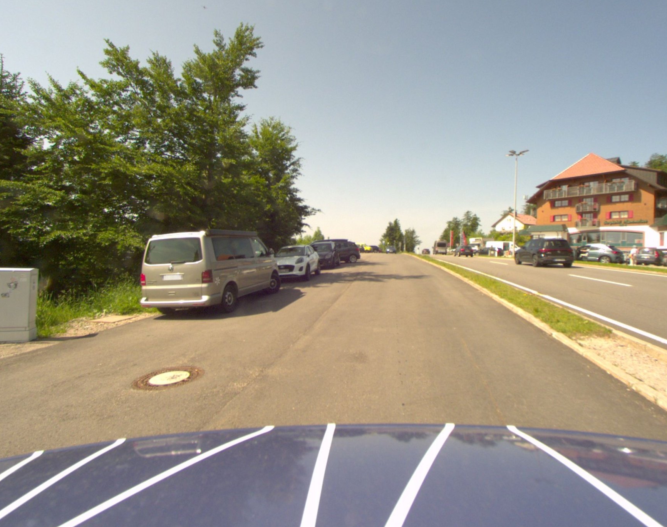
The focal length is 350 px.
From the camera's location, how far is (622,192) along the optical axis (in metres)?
60.2

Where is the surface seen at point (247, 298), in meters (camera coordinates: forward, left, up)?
(11.23, 2.76, -1.11)

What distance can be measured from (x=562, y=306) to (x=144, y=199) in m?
12.6

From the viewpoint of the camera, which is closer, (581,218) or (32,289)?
(32,289)

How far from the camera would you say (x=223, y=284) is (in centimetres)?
809

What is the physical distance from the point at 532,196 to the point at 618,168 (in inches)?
573

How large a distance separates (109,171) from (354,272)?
11467 millimetres

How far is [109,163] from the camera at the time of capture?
9.98m

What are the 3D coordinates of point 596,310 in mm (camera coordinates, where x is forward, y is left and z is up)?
(7918, -5865, -1039)

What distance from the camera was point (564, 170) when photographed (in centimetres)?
6641

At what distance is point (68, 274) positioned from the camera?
482 inches

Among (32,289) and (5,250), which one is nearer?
(32,289)

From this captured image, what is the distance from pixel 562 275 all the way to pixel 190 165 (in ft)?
52.0

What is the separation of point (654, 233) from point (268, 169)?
66225 millimetres

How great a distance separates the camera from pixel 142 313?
7837mm

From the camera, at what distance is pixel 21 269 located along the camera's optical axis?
1330 centimetres

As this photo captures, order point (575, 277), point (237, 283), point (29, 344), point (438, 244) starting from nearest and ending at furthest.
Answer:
point (29, 344)
point (237, 283)
point (575, 277)
point (438, 244)

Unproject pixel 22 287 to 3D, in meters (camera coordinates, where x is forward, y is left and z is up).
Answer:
(6.20, 5.52, -0.42)

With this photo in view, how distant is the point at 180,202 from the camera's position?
1199 centimetres

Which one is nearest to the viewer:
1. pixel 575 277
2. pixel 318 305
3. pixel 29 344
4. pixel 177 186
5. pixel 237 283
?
pixel 29 344

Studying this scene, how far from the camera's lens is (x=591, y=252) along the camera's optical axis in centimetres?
2729

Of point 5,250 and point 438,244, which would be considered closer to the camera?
point 5,250

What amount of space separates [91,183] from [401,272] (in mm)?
13995
